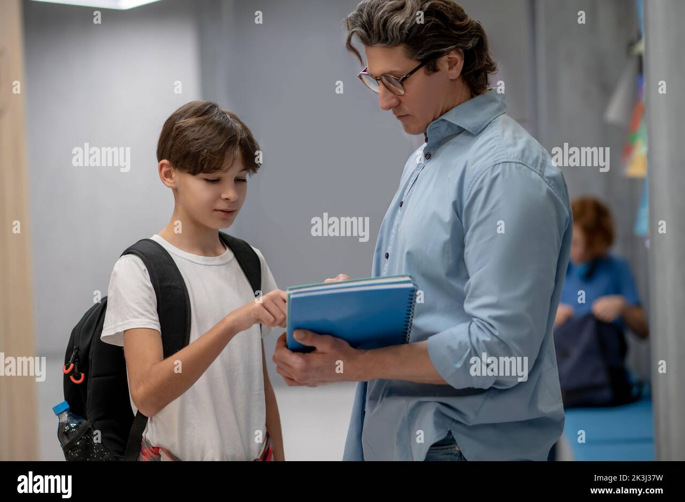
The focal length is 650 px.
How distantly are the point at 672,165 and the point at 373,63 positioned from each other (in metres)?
1.59

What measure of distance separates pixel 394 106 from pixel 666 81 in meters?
1.53

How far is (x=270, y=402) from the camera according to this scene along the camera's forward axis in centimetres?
180

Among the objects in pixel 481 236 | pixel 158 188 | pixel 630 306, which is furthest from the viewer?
pixel 630 306

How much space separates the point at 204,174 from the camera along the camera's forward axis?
1738 millimetres

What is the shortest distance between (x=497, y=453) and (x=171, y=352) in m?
0.83

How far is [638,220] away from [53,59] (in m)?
2.55

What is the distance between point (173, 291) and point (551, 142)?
1886mm

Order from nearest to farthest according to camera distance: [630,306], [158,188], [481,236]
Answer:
1. [481,236]
2. [158,188]
3. [630,306]

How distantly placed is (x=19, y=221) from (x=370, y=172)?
1.26m

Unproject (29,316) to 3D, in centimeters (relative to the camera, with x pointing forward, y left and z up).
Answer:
(230, 111, -23)

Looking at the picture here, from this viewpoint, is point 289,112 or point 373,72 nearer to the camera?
point 373,72

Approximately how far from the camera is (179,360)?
1.57 meters

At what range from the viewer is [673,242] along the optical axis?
255 centimetres

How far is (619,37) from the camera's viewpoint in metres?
2.79

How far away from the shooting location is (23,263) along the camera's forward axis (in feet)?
7.56

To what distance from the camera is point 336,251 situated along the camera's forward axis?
227 centimetres

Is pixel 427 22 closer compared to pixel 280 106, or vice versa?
pixel 427 22

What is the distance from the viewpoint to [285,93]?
89.1 inches

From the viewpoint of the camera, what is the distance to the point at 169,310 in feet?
5.44

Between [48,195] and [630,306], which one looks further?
[630,306]

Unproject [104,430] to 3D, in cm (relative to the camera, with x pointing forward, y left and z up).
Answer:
(171, 63, -48)

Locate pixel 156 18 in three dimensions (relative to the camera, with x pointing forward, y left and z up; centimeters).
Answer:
(228, 66, 82)
